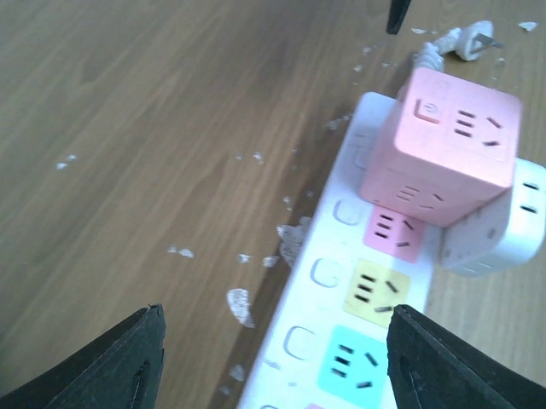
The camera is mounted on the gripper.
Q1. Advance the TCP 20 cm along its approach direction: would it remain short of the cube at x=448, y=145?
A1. No.

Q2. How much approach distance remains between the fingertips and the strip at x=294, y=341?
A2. 6.0 cm.

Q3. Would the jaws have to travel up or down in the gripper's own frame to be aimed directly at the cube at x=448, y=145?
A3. Up.

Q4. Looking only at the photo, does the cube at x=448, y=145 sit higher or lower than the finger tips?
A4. Higher.

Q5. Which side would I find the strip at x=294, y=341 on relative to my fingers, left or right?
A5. Right.

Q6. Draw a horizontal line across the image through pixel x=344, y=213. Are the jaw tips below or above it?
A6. Below.

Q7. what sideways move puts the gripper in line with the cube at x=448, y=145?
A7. 8.5 cm to the right.

